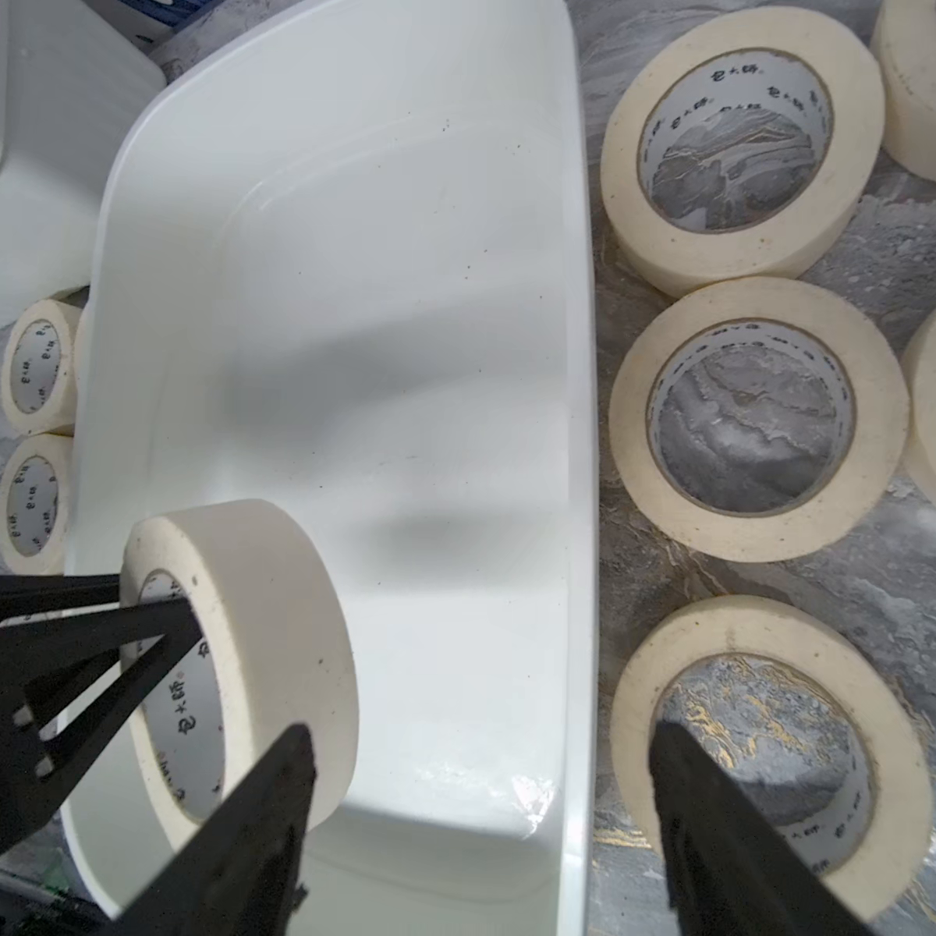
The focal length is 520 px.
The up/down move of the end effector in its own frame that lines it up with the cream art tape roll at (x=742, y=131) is 11 centimetres up.
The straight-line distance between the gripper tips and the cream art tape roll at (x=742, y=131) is 30 centimetres.
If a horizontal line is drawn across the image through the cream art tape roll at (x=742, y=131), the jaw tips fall below it.
